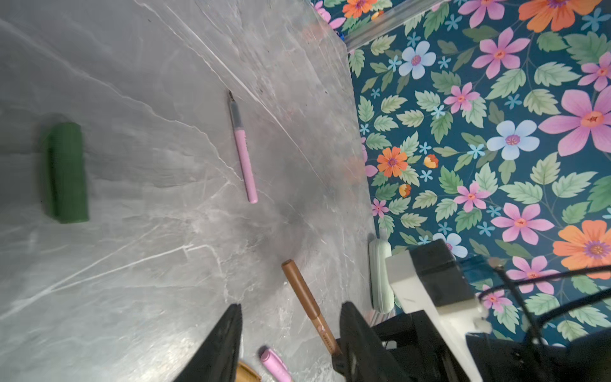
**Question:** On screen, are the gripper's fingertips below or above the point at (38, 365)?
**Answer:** Above

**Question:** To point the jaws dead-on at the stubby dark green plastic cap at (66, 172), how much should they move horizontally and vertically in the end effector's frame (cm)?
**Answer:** 13.2 cm left / 4.2 cm up

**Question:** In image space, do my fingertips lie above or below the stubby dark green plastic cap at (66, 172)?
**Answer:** Below

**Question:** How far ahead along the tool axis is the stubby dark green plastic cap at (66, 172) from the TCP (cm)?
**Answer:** 5.8 cm

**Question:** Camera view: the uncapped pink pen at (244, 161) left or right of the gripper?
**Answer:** Left

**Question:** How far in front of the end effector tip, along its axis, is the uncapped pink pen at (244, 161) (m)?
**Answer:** 0.175 m

